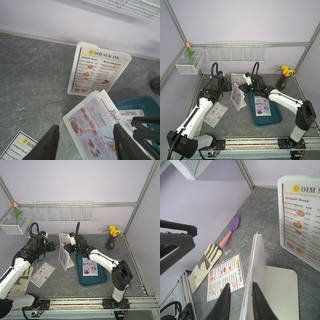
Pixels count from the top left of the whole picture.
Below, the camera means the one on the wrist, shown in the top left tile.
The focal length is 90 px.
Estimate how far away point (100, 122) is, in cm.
19.0
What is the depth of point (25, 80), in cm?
36.0
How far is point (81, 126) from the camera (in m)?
0.253
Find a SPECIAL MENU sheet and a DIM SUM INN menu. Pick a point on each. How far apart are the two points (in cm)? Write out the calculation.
SPECIAL MENU sheet: pixel (109, 109), depth ≈ 17.1 cm
DIM SUM INN menu: pixel (96, 69), depth ≈ 29.5 cm
Offset in the image plane ≈ 8.4 cm
Depth offset = 29.5 − 17.1 = 12.4 cm
Distance = √(offset in the image plane² + depth offset²) = √(8.4² + 12.4²) = 15.0 cm
